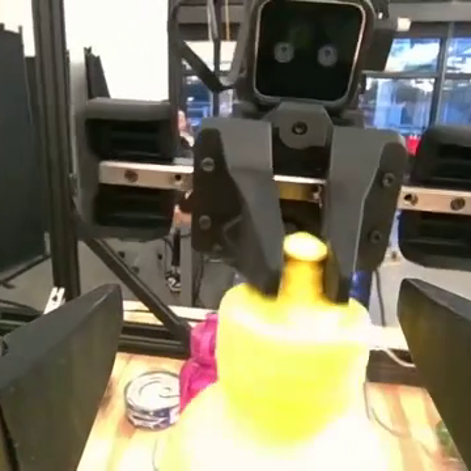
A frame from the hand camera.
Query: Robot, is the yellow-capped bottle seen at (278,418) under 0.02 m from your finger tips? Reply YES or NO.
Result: NO
